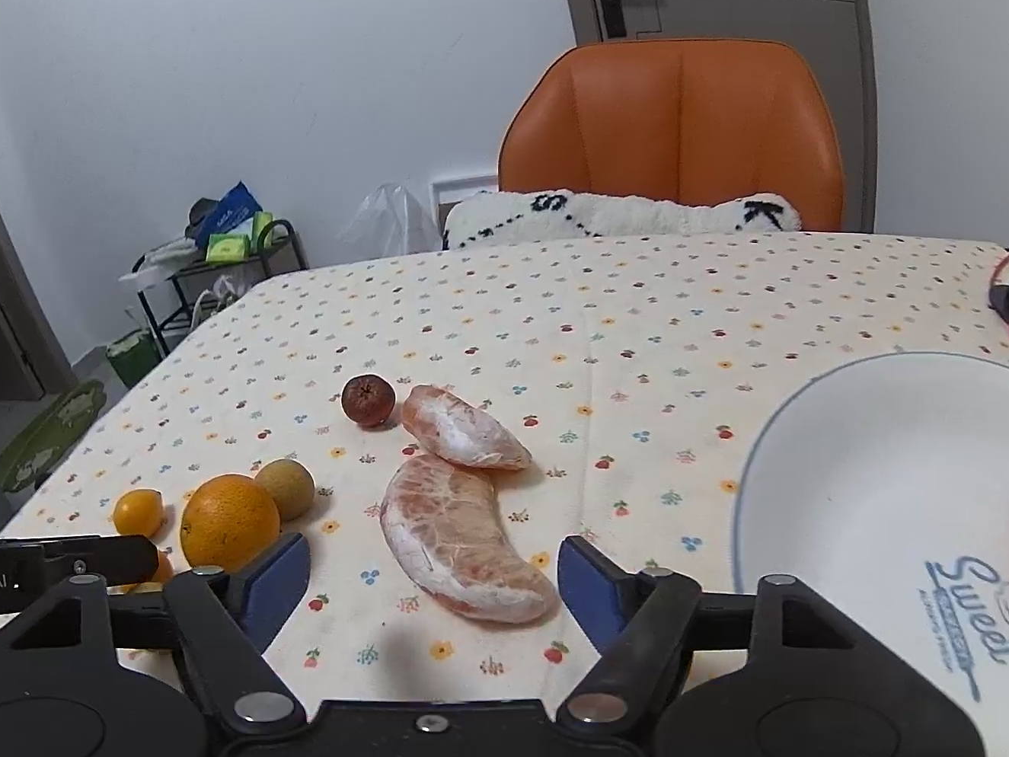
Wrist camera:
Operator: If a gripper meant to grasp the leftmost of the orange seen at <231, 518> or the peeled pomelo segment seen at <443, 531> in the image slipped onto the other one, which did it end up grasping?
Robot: the peeled pomelo segment
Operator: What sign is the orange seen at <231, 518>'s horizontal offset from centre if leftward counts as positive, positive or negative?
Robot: positive
